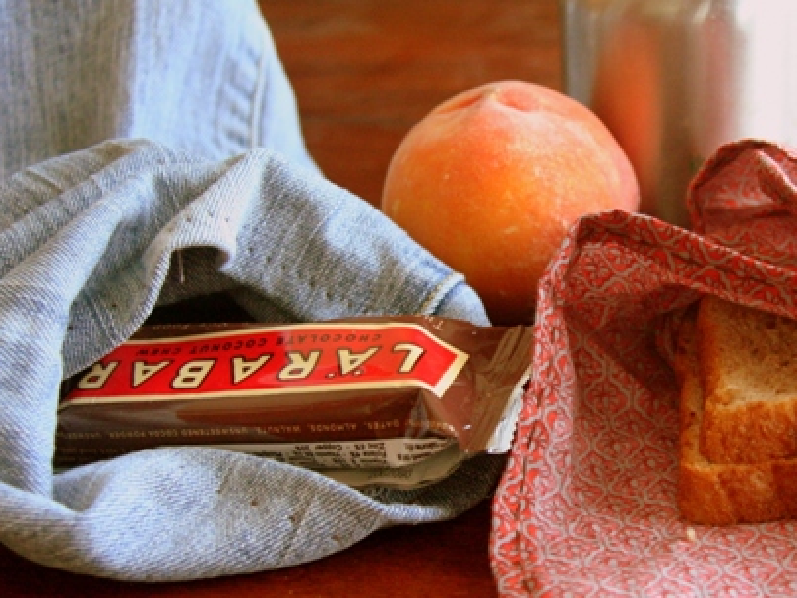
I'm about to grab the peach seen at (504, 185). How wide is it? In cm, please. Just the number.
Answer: 7.2
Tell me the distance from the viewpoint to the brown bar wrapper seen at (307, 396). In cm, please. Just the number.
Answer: 49.8
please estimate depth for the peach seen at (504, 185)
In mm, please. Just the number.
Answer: 582
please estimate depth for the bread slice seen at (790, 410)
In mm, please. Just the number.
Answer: 495
